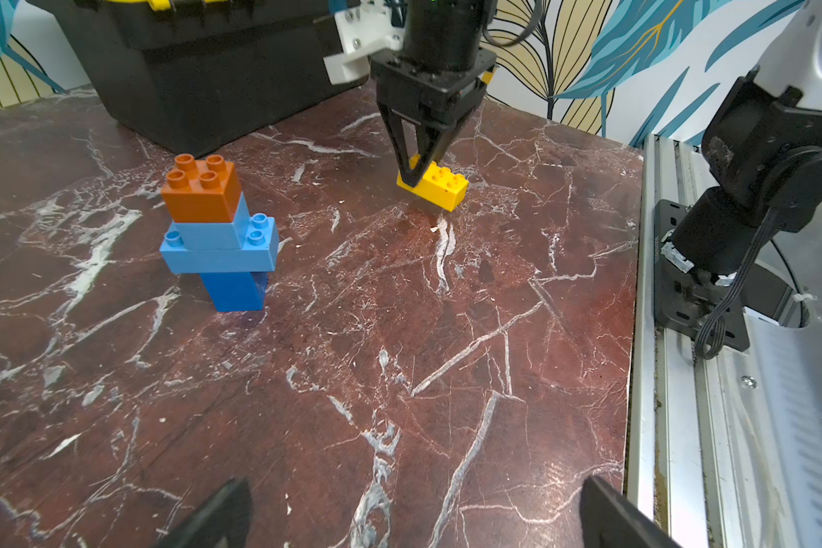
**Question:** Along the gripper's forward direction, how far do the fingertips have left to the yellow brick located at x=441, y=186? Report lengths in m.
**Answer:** That'd be 0.273 m.

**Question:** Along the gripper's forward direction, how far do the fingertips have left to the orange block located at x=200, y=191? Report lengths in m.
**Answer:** That'd be 0.129 m.

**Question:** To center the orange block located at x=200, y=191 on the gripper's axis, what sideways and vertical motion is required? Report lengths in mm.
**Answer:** In the tool frame, pointing the fingers straight at the orange block located at x=200, y=191 calls for a shift of 117 mm to the left and 53 mm up.

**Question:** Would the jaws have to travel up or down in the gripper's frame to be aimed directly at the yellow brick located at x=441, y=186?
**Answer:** For pointing at the yellow brick located at x=441, y=186, the required vertical shift in the gripper's own frame is up.

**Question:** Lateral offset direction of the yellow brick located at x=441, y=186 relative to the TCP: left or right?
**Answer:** I'm going with right.

